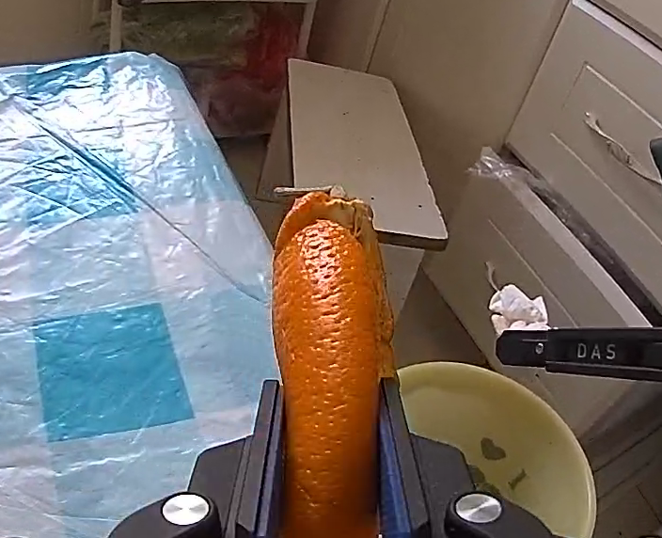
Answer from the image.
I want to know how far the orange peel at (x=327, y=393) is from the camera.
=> Somewhere near 4.3 inches.
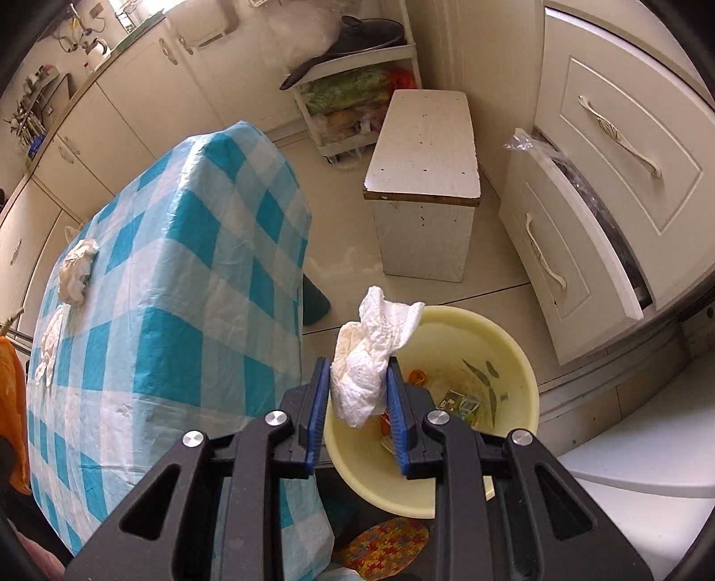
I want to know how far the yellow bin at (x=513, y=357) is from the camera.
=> Somewhere near 9.5 inches.
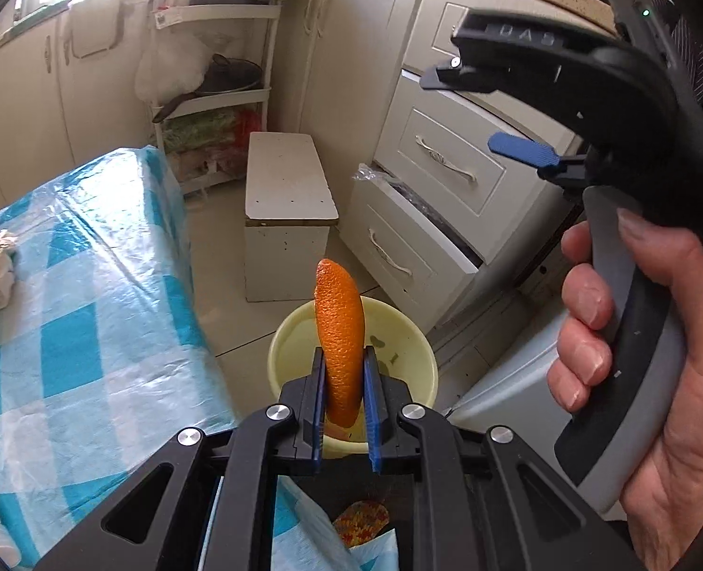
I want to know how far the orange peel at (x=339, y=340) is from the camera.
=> Somewhere near 4.3 inches.
